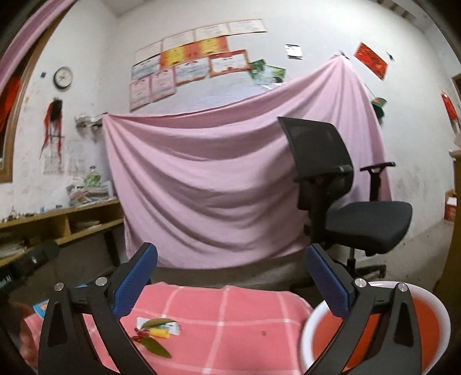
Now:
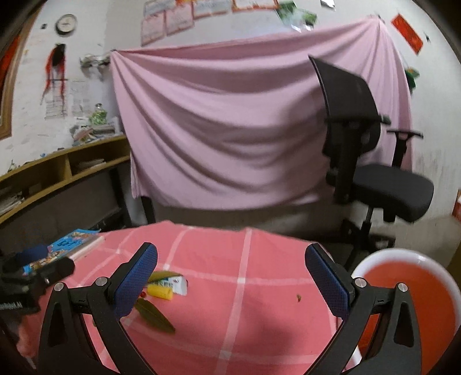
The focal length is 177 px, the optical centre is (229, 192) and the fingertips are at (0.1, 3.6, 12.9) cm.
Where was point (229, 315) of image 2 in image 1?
[211, 347]
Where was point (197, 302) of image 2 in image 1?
[187, 339]
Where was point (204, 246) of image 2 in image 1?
[192, 301]
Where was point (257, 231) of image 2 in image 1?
[233, 287]
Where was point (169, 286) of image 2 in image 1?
[166, 329]
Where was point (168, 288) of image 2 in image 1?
[166, 330]
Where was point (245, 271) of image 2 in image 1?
[223, 317]
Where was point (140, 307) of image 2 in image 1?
[145, 343]
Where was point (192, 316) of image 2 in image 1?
[184, 348]
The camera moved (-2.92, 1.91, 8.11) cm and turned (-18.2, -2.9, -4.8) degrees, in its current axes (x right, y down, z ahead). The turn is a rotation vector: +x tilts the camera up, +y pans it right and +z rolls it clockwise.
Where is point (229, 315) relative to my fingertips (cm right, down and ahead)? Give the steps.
In image 1: (211, 347)
Lens distortion: too large to triangulate
Depth by eye ≈ 14.6 cm
Right of the camera ≈ 0.1 cm
Down from the camera ≈ 12.3 cm
From the fingertips = (right, down, depth) − fingertips = (0.1, 12.3, 14.6) − (0.1, 3.6, 12.9) = (0.0, 8.7, 1.7) cm
Between the fingers? no
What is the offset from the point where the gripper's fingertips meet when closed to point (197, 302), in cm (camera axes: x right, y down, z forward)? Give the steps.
In image 1: (187, 339)
Lens distortion: too large to triangulate
Depth by eye ≈ 16.4 cm
Right of the camera ≈ -3.5 cm
Down from the camera ≈ 11.9 cm
From the fingertips = (right, down, depth) − fingertips = (-3.5, 11.9, 16.4) − (0.1, 3.6, 12.9) = (-3.6, 8.3, 3.5) cm
Between the fingers? no
